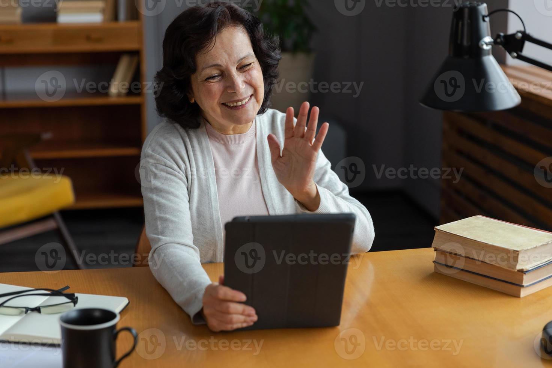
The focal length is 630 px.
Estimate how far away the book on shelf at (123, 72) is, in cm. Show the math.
Endpoints: (132, 54), (114, 96)
Physical size ≈ 27.8 cm
Apparent size = sqrt((132 - 114)^2 + (96 - 54)^2) = 46 px
Distance = focal length * physical size / apparent size = 630 * 27.8 / 46 = 380.7 cm
